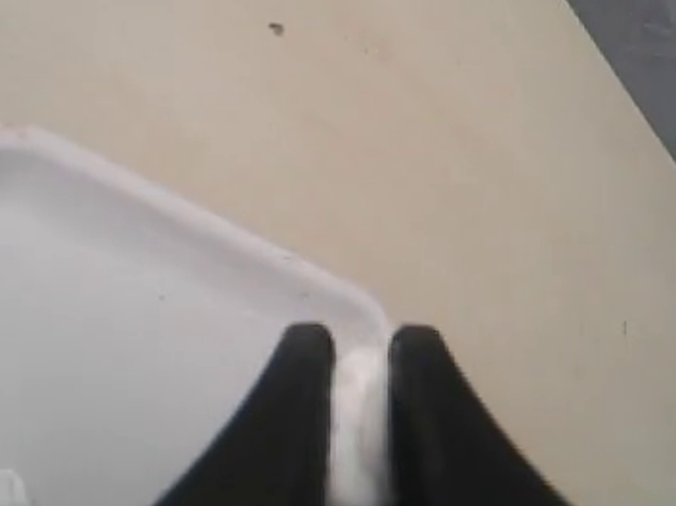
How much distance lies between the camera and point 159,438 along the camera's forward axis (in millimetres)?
259

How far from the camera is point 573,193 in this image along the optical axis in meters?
0.544

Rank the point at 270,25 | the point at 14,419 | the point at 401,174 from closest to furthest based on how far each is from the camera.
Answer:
1. the point at 14,419
2. the point at 270,25
3. the point at 401,174

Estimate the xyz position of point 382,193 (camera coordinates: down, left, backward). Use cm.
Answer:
(-2.3, -1.8, -37.3)

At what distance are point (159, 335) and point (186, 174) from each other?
0.049m

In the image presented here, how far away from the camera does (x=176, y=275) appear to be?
27.0cm

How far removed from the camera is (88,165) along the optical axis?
23.8cm

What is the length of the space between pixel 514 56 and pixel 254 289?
0.269 m

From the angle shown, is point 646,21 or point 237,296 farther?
point 646,21

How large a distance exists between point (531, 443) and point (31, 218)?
11.32 inches

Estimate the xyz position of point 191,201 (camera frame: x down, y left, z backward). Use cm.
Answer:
(-1.5, 4.2, -26.8)

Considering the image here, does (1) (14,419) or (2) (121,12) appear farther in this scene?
(2) (121,12)

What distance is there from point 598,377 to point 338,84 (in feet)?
0.856

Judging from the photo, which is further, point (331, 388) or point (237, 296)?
point (237, 296)

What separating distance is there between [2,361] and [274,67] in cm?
14.5

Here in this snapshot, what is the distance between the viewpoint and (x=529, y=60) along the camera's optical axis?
520 mm

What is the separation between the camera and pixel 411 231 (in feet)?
1.268

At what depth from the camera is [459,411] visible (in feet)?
0.315

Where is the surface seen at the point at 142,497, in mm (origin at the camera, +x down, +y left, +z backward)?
(62, 50, -252)

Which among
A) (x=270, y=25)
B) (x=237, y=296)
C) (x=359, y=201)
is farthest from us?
(x=359, y=201)

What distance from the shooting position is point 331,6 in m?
0.359

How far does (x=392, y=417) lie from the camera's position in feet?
0.318

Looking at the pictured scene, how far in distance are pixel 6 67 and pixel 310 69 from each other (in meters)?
0.132
